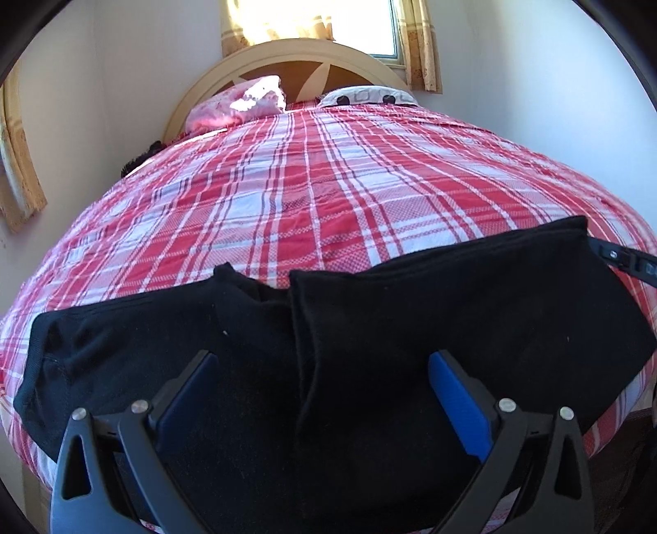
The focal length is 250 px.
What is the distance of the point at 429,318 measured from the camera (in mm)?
108

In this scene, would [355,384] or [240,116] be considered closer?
[355,384]

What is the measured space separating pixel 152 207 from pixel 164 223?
0.094 m

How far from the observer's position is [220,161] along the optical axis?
43.7 centimetres

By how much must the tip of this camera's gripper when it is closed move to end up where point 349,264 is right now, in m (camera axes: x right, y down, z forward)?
(0.019, -0.046, 0.043)

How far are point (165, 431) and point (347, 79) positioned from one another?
191.8cm

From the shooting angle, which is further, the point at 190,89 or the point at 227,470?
the point at 190,89

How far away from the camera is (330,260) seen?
184 mm

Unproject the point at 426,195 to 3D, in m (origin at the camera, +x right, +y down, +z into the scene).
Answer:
(0.097, -0.079, 0.209)

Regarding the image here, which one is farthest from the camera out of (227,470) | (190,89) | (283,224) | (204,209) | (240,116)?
(190,89)

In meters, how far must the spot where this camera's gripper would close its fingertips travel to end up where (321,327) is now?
0.032

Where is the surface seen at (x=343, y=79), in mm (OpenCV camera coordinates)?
(154, -1379, 1313)

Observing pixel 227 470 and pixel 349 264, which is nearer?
pixel 227 470

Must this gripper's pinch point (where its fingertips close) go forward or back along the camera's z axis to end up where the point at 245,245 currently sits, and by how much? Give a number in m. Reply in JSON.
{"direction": "forward", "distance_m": 0.093}

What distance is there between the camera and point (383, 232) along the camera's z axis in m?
0.187

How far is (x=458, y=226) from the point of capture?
0.169 metres

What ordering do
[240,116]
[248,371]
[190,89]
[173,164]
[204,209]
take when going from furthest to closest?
1. [190,89]
2. [240,116]
3. [173,164]
4. [204,209]
5. [248,371]

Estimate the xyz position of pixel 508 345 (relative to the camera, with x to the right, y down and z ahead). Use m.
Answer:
(0.092, 0.032, 0.096)

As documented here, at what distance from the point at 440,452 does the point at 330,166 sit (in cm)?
36.5

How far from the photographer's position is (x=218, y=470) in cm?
8.4

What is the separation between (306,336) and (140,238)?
0.296m

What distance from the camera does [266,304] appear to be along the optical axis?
0.131 m

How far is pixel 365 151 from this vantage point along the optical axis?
1.300 ft

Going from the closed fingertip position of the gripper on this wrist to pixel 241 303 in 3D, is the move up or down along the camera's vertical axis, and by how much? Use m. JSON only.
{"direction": "up", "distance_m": 0.022}

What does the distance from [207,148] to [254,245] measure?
0.689 meters

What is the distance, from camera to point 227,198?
12.23 inches

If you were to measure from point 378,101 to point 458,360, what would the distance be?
4.917 ft
